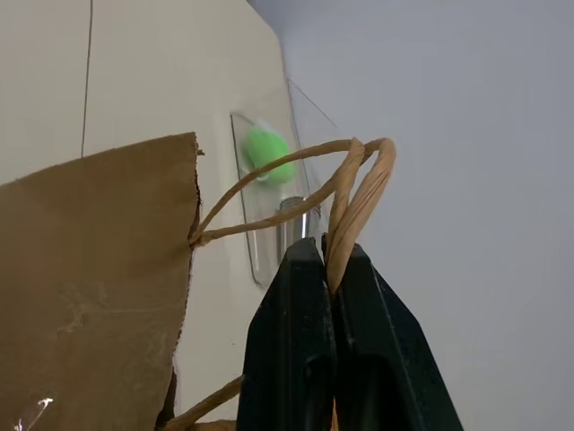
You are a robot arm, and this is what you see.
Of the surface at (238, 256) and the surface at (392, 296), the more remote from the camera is the surface at (238, 256).
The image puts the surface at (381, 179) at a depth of 77 mm.
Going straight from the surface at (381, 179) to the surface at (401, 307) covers 27 mm.
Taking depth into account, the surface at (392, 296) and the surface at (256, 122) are 480 mm apart.
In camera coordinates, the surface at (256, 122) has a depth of 519 mm.
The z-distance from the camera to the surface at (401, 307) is 67 mm.
